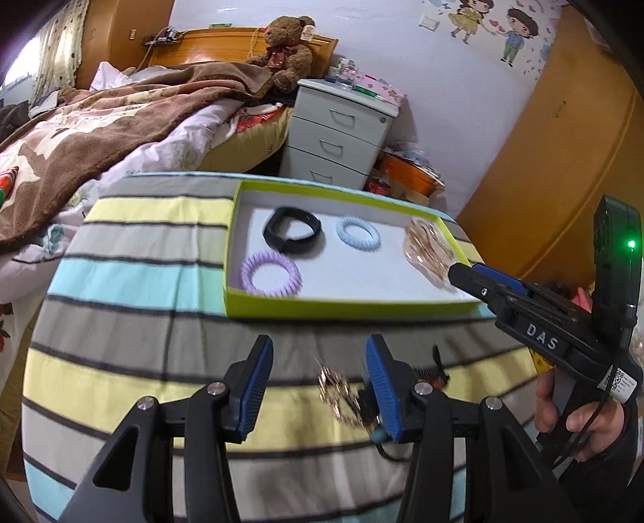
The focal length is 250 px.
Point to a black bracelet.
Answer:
[293, 230]

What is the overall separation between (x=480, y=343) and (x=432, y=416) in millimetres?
241

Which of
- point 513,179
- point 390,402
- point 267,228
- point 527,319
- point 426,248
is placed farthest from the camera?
point 513,179

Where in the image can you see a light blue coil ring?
(357, 234)

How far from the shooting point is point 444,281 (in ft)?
0.95

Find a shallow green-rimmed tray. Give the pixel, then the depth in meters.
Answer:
[350,312], 0.202 meters

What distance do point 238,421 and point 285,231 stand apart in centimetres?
21.5

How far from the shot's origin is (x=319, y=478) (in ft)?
0.41

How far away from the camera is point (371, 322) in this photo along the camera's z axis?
0.22 meters

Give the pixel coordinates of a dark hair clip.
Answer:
[437,372]

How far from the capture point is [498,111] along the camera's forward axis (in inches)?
33.90

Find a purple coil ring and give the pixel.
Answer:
[271, 274]

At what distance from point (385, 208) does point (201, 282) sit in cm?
24.1

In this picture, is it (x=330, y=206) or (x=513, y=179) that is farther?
(x=513, y=179)

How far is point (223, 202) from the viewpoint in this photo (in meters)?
0.27

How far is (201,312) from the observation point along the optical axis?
17.8 centimetres

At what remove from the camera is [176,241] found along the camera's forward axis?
212 mm

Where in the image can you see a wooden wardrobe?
[564,153]

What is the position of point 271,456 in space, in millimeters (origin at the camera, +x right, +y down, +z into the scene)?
(-31, 117, 128)

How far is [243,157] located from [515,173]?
45.59 inches

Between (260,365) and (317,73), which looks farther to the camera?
(317,73)

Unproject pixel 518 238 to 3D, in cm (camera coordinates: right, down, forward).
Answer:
(74.0, -14.2, 68.7)

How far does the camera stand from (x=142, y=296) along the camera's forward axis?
0.551ft
